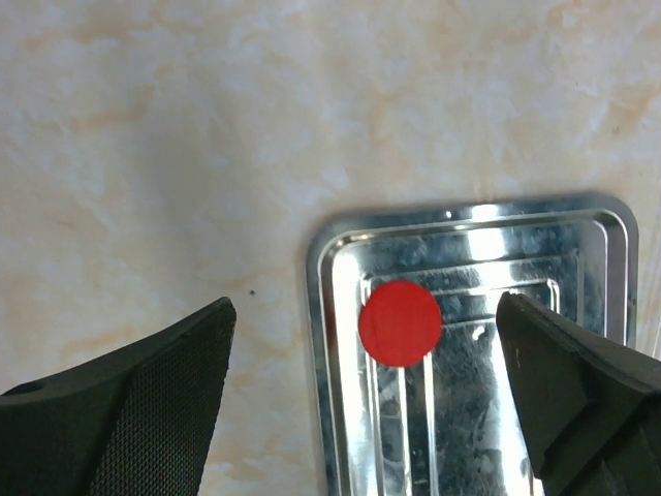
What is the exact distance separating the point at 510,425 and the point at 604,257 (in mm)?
156

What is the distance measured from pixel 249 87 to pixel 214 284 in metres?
0.14

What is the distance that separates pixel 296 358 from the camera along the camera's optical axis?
330 millimetres

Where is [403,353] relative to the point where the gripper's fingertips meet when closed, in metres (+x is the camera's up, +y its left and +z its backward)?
(-0.059, -0.040, -0.180)

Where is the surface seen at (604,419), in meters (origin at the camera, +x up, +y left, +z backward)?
(-0.033, -0.052, -0.080)

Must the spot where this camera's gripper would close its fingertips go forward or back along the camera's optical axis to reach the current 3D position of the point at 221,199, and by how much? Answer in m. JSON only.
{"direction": "forward", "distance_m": 0.161}

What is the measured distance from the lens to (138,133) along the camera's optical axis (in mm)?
300

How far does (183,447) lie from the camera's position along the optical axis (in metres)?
0.11

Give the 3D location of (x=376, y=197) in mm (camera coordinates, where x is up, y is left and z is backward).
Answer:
(36, -33, -317)

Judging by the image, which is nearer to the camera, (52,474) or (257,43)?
(52,474)

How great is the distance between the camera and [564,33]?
1.013 feet

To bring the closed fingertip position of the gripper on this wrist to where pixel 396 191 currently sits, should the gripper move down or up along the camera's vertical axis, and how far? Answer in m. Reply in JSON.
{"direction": "up", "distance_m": 0.060}

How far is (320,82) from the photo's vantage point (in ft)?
0.99

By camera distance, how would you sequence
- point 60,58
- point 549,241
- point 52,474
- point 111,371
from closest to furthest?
point 52,474, point 111,371, point 60,58, point 549,241

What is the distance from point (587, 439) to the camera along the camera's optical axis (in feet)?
0.28

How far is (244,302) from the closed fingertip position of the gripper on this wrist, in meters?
0.19

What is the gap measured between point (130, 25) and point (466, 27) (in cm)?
22.1

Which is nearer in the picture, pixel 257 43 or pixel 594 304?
pixel 257 43

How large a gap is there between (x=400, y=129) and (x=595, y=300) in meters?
0.21

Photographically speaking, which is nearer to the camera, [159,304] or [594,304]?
[159,304]

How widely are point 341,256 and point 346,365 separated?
82 millimetres

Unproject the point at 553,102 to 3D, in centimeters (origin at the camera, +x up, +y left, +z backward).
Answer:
(10.8, -16.5, -31.6)

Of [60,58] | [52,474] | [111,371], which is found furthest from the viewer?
[60,58]

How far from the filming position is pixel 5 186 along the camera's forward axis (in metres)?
0.30

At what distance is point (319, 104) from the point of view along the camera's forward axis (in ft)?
1.00

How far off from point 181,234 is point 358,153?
5.22 inches

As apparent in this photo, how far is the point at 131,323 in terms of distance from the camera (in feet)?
1.04
